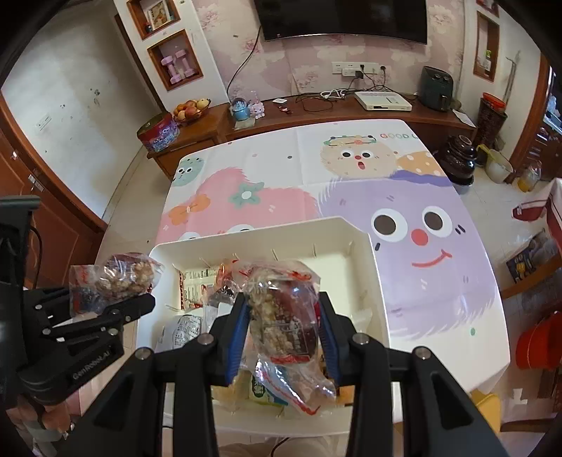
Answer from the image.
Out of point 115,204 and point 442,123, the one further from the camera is point 115,204.
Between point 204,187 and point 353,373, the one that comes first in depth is point 353,373.
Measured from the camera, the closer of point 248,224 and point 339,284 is point 339,284.
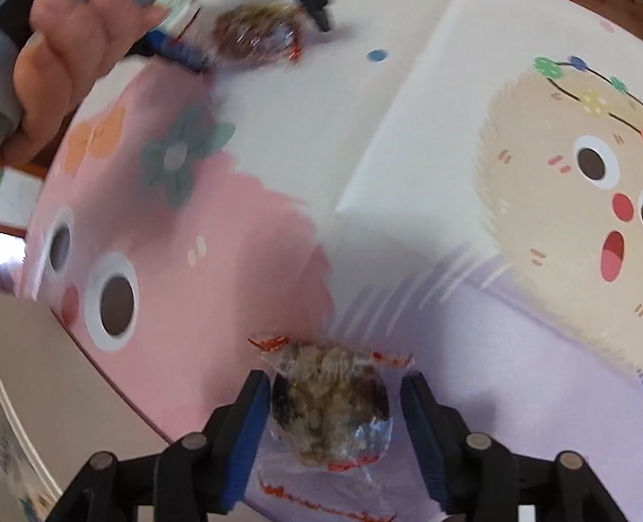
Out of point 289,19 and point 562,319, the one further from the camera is point 289,19.
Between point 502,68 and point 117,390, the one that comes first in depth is point 502,68.
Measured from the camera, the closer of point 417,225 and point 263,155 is point 417,225.
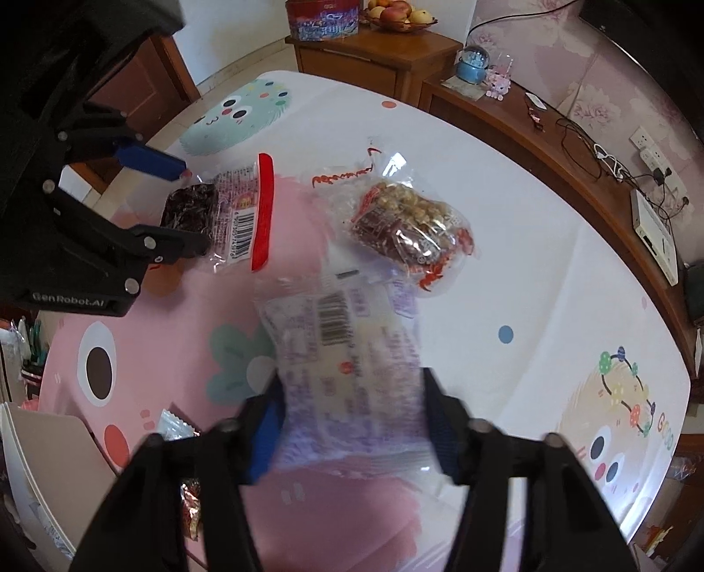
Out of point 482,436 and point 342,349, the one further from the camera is point 342,349.
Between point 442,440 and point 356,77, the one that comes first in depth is point 442,440.
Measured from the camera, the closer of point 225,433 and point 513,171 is point 225,433.
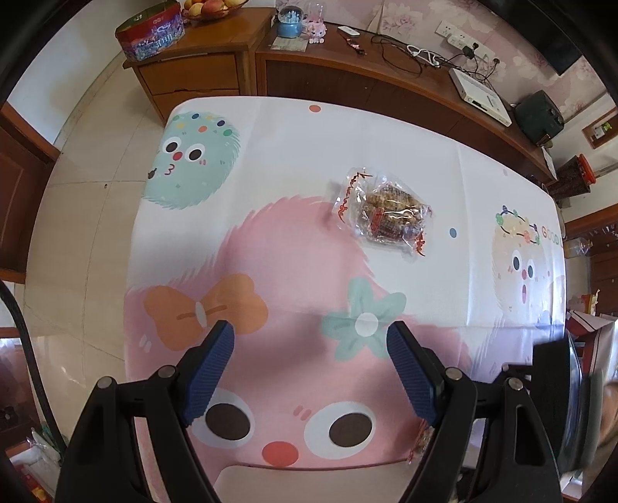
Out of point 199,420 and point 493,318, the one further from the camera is point 493,318.
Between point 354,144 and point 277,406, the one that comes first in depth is point 277,406.
